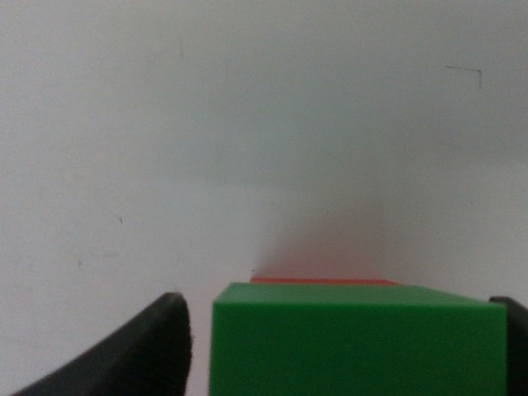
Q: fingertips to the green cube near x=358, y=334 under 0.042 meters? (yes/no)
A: Yes.
